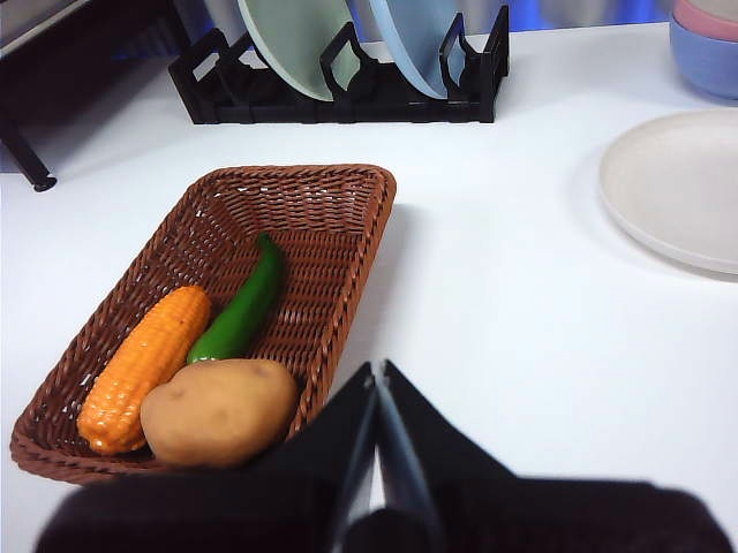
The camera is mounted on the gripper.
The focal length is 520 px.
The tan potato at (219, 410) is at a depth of 29 cm.
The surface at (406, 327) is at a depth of 40 cm.
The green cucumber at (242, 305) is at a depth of 38 cm.
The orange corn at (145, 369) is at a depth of 34 cm.
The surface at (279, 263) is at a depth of 42 cm.
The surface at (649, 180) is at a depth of 45 cm.
